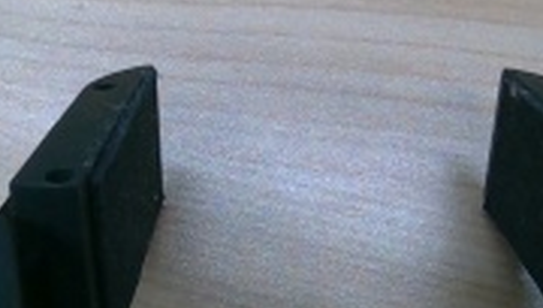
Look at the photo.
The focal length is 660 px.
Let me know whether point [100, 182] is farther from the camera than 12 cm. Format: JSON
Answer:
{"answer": false}
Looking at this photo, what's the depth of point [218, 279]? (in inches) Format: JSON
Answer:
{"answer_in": 4.1}
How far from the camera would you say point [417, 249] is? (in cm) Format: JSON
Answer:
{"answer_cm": 10.7}
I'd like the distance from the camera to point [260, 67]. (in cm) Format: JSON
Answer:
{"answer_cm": 12.1}
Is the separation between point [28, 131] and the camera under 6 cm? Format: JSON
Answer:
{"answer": false}
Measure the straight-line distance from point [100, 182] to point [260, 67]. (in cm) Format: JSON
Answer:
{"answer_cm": 5.8}
